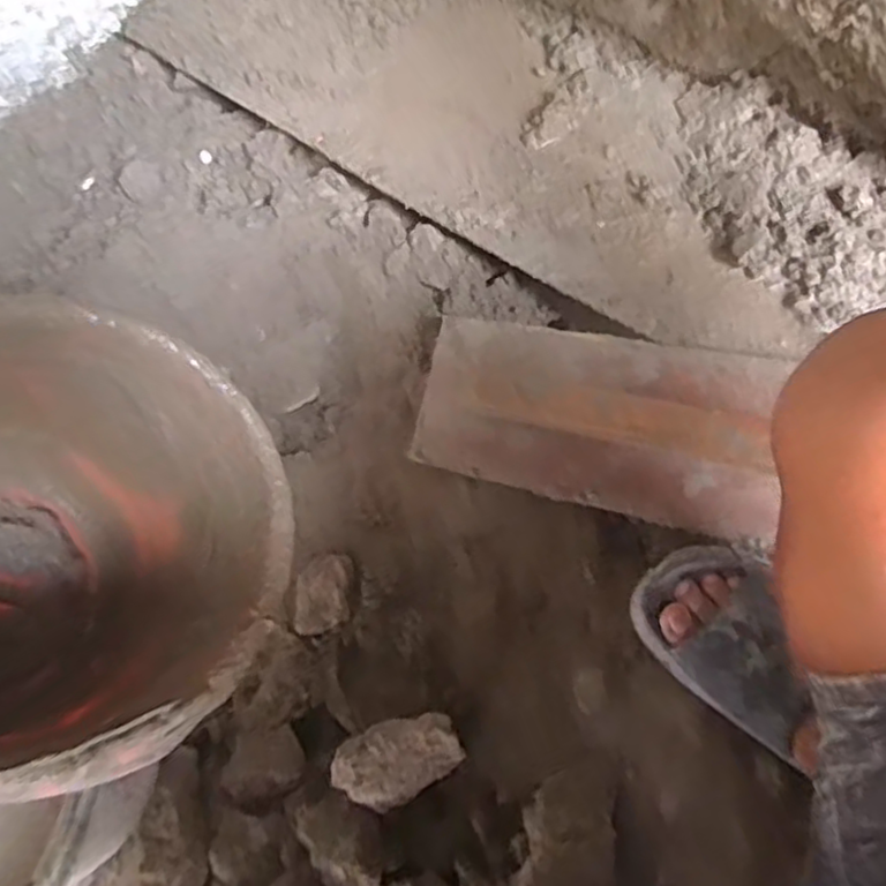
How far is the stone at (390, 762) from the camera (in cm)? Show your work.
Opposite edges: (333, 786), (451, 720)
Actual size ≈ 11.0 cm
Apparent size = √((451 − 333)² + (786 − 720)²) = 135 px
Focal length ≈ 780 px
Depth = focal length × actual size ÷ apparent size = 780 × 11.0 ÷ 135 = 63.6 cm
